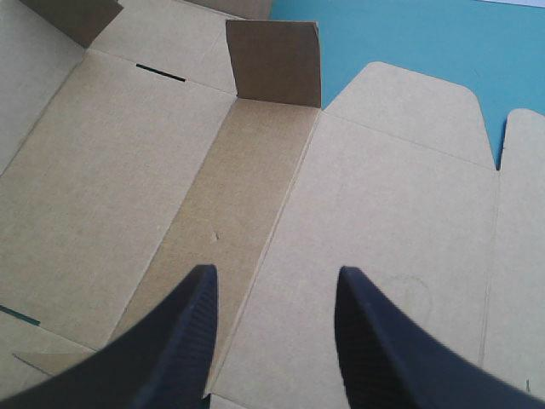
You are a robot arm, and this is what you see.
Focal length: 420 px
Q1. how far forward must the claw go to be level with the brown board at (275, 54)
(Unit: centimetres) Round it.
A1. 34 centimetres

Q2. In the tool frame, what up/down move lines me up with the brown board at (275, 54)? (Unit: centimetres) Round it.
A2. 5 centimetres up

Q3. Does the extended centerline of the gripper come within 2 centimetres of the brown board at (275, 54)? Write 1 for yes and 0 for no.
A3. 0

